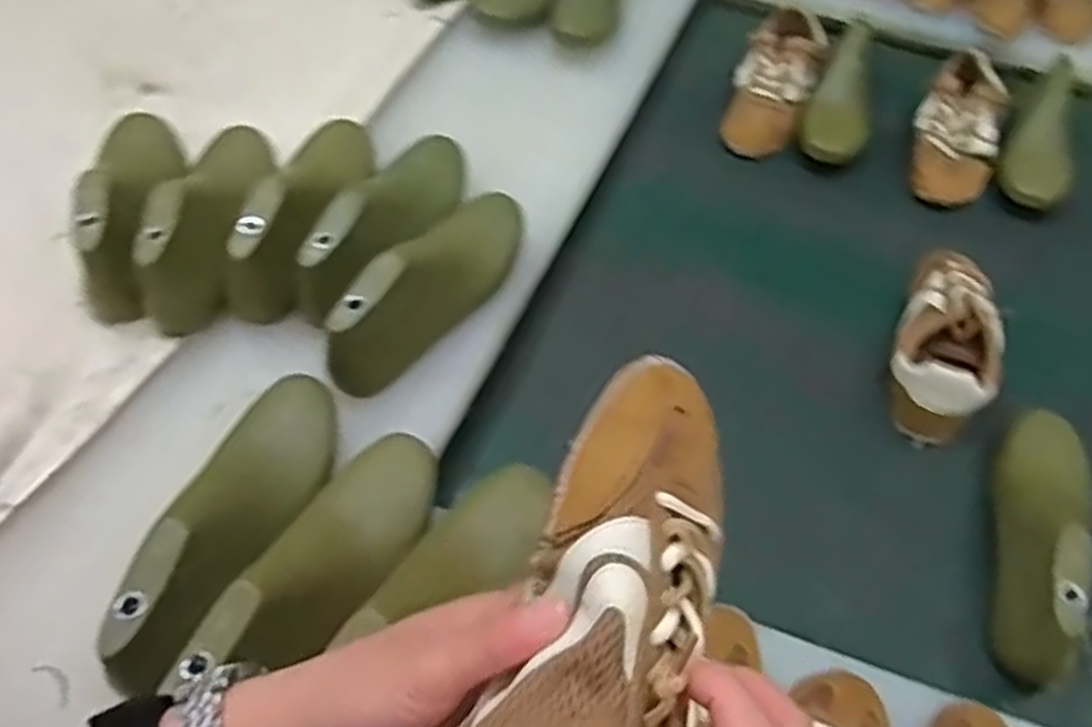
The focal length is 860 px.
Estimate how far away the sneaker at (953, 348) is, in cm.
77.1
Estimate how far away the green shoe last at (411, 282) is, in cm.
69.6
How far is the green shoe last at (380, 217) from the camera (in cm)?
73.7
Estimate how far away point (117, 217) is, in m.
0.693
